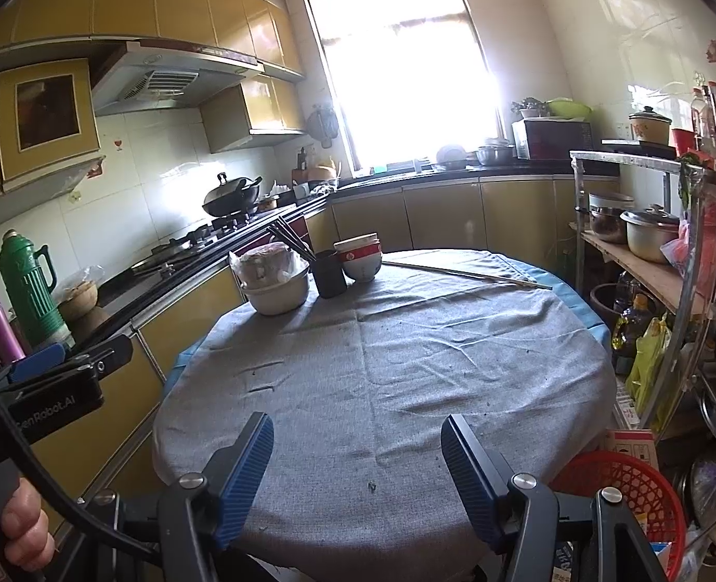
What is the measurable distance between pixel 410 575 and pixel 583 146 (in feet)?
6.844

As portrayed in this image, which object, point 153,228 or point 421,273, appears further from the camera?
point 153,228

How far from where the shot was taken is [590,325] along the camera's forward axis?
43.8 centimetres

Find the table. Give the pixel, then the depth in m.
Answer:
(453, 382), 0.409 m

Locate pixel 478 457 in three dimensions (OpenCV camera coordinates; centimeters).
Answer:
(3.9, 5.2, 8.7)

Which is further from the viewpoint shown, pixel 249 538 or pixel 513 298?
pixel 513 298

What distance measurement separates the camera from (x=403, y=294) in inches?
27.86

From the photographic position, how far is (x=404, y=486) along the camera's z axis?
0.915 ft

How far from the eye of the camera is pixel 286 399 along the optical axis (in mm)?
456

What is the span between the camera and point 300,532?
0.247 meters

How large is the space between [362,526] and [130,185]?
1.553 m

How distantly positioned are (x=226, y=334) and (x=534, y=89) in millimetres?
2361

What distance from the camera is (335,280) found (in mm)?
781

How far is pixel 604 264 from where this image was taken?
1.057 meters

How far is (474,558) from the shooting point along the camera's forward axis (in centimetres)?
20.4

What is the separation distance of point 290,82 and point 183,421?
92.69 inches

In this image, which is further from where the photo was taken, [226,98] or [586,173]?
[226,98]

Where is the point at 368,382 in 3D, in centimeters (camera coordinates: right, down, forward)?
(1.5, 13.3, 45.4)
